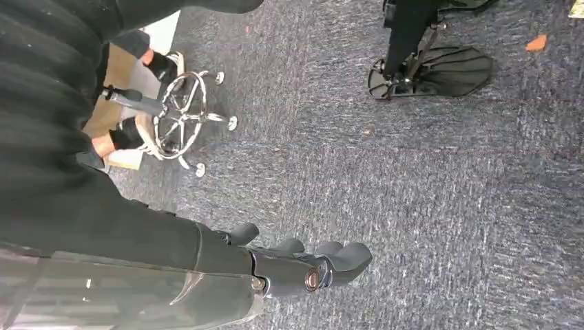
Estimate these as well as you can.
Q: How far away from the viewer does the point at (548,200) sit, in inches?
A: 23.2
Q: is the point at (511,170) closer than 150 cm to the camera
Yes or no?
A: Yes
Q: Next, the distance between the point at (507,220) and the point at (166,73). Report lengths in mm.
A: 1536
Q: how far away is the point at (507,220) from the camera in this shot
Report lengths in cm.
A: 61.9
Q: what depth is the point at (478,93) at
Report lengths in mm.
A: 699
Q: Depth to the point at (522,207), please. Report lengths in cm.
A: 61.0
